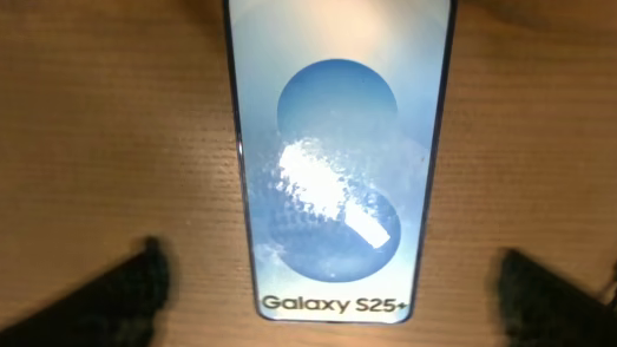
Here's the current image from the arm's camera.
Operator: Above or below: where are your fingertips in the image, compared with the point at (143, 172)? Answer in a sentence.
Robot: The fingertips appear below the point at (143, 172) in the image.
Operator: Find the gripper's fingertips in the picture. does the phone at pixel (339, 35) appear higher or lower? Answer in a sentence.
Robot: In the picture, the phone at pixel (339, 35) appears higher than the gripper's fingertips.
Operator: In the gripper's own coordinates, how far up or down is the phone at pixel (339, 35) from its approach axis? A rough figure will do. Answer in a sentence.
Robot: The up/down offset of the phone at pixel (339, 35) from the tool axis, in the gripper frame, is 5 cm up.
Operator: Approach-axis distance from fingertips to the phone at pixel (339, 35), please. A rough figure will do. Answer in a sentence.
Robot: Ignoring sideways offset, the phone at pixel (339, 35) is ahead of the fingertips along the approach axis by 6 cm.
